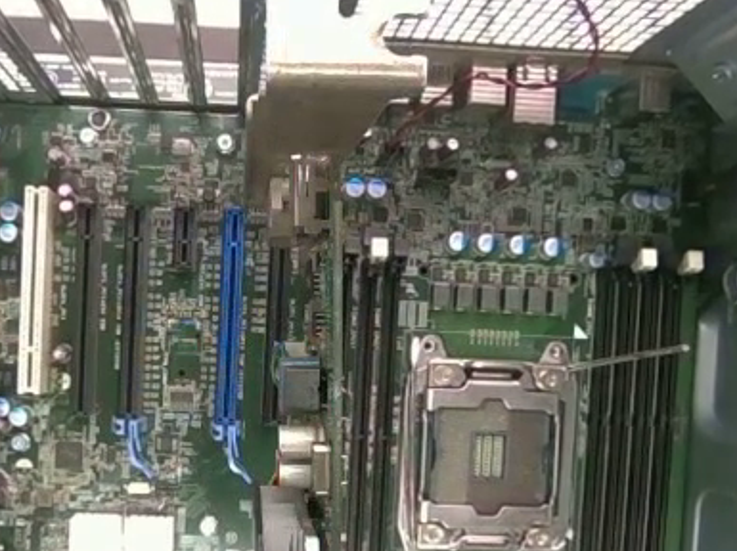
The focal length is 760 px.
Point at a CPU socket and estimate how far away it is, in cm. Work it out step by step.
Location: (485, 460)
Edges: (401, 451), (571, 461)
Apparent size = sqrt((571 - 401)**2 + (461 - 451)**2) = 170 px
Real size ~ 7.6 cm
Depth = focal length * real size / apparent size = 760 * 7.6 / 170 = 34.0 cm
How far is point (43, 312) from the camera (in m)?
0.313
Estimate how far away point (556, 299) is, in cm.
32.6
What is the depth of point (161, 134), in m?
0.321
